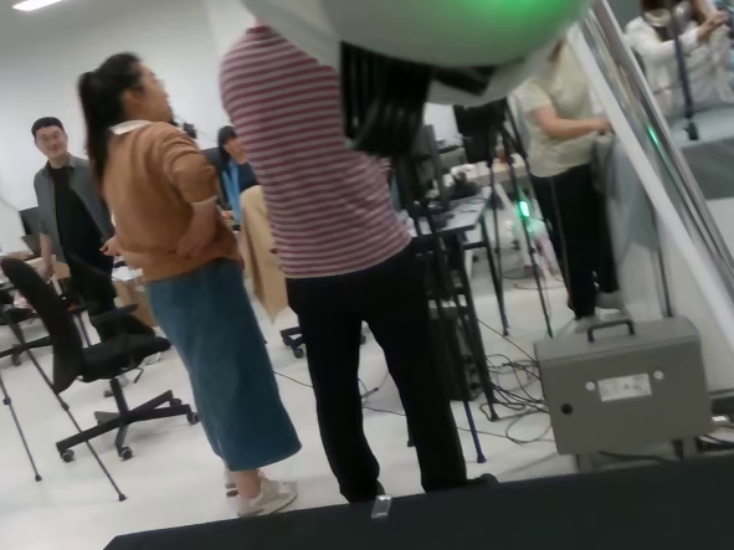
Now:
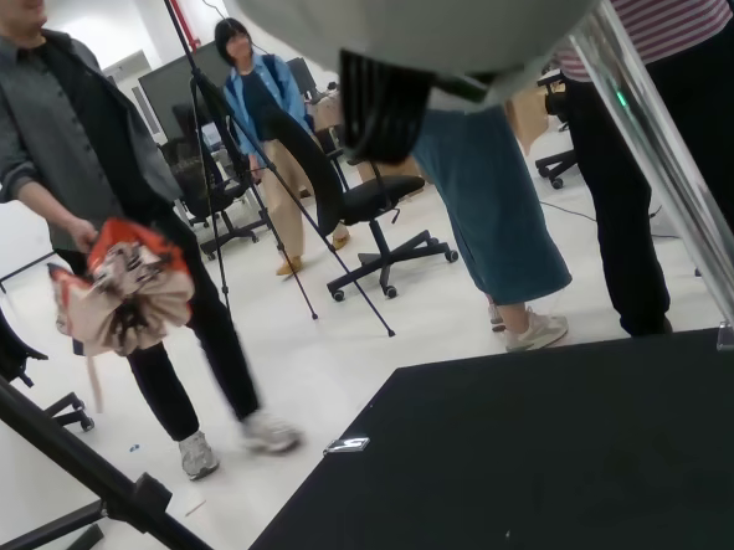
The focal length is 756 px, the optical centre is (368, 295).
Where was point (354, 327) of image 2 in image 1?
[82, 490]
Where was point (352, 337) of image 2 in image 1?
[78, 501]
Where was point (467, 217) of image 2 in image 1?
[207, 385]
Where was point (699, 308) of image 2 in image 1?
[408, 475]
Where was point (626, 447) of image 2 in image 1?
out of view
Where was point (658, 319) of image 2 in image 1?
[373, 486]
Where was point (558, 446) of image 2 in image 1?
out of view
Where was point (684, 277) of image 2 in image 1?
[397, 447]
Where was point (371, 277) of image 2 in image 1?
[106, 437]
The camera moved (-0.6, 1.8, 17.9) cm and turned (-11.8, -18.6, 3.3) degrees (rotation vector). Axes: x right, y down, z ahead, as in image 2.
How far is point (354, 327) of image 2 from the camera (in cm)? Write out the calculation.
Same point in image 1: (82, 490)
Lens distortion: small
Without the rotation = (82, 490) rotated by (11.8, 18.6, -3.3) degrees = (351, 330)
Disparity in x = 351 − 354 = -3 px, too small to triangulate
Depth by eye ≈ 328.8 cm
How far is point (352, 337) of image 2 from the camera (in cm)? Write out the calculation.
Same point in image 1: (78, 501)
Lens distortion: small
Without the rotation = (78, 501) rotated by (11.8, 18.6, -3.3) degrees = (349, 340)
Disparity in x = 349 − 352 = -3 px, too small to triangulate
Depth by eye ≈ 318.5 cm
